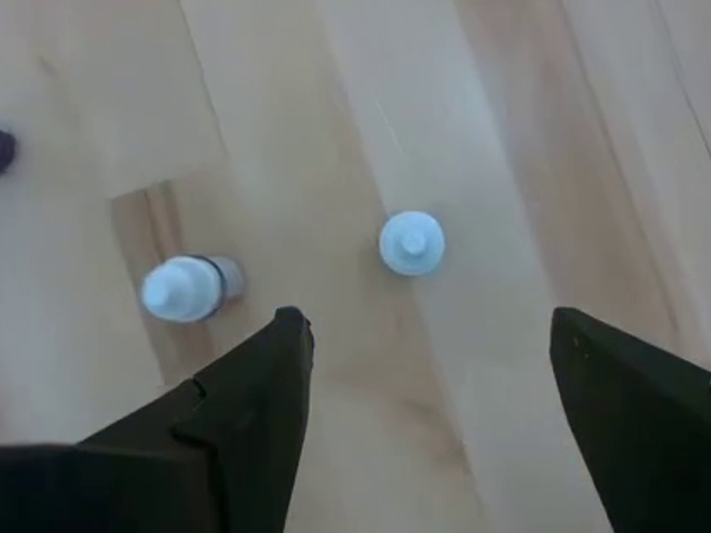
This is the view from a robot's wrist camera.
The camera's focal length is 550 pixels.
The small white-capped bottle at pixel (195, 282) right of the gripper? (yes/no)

no

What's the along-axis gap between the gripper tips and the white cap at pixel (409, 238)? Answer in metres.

0.04 metres in the pointing direction.

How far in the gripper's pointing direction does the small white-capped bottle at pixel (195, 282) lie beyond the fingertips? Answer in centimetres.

About 3 centimetres.

